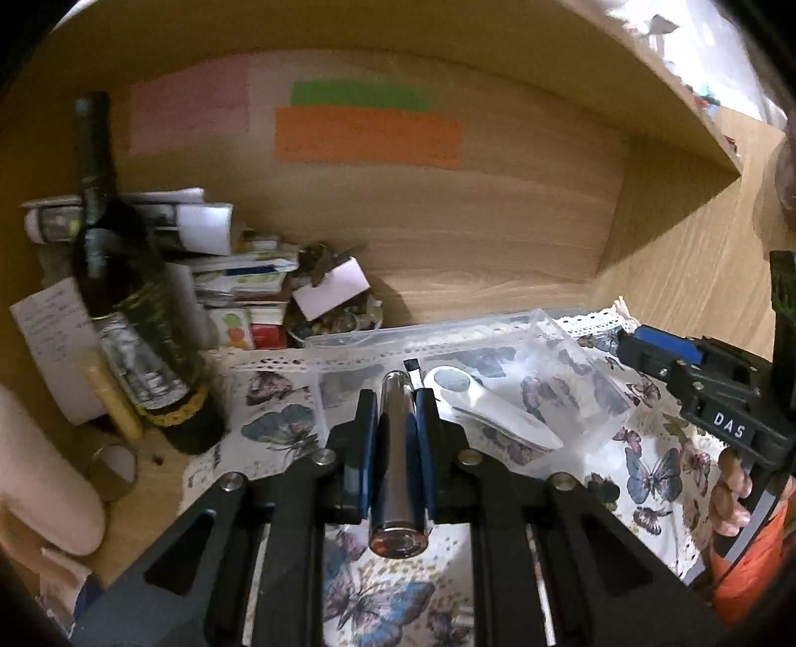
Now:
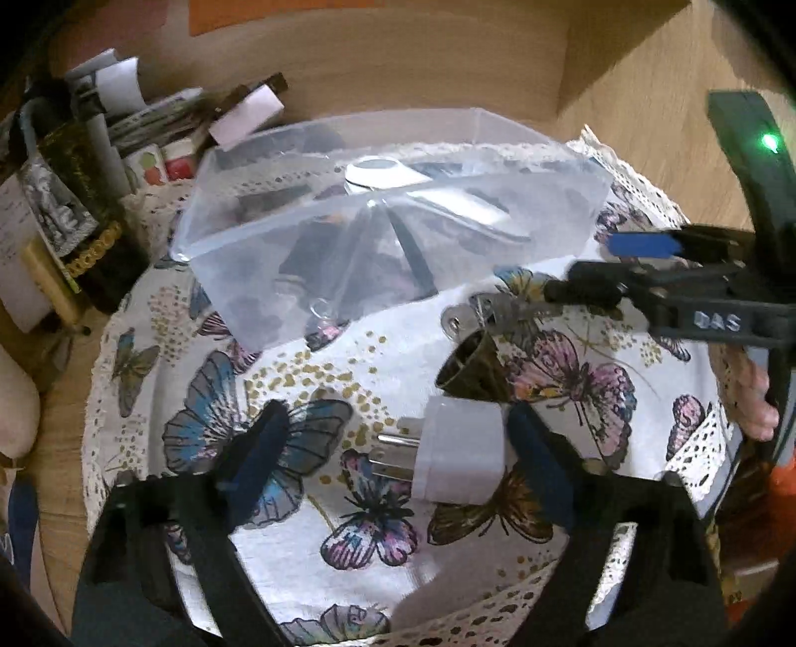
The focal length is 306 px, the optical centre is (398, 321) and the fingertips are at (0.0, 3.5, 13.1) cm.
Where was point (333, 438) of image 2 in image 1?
[422, 604]
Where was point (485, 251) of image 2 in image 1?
[527, 460]
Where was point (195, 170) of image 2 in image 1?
[283, 341]
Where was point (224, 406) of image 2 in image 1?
[341, 583]
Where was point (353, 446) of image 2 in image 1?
[435, 608]
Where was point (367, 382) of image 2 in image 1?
[445, 570]
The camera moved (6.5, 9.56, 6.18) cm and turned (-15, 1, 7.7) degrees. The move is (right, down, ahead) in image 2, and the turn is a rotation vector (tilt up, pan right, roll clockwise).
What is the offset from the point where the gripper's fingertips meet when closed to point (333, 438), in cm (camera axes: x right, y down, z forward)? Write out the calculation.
Match in image 1: (422, 604)
Lens distortion: too large to triangulate
Depth by eye ≈ 12.4 cm
Right of the camera ≈ -2.8 cm
Down from the camera ≈ 5.1 cm
Offset = (right, down, depth) - fingertips = (-2.8, 5.1, 12.4) - (0.0, 3.5, 13.1) = (-2.8, 1.6, -0.7) cm
Would the fingertips close on that exact spot? maybe
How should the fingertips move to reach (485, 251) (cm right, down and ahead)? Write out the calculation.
Match in image 1: (527, 460)
Lens distortion: too large to triangulate
Depth by eye ≈ 16.8 cm
Right of the camera ≈ 5.0 cm
Down from the camera ≈ -4.0 cm
Offset = (right, down, depth) - fingertips = (5.0, -4.0, 16.8) - (0.0, 3.5, 13.1) = (5.0, -7.5, 3.7) cm
Would the fingertips close on that exact spot? no
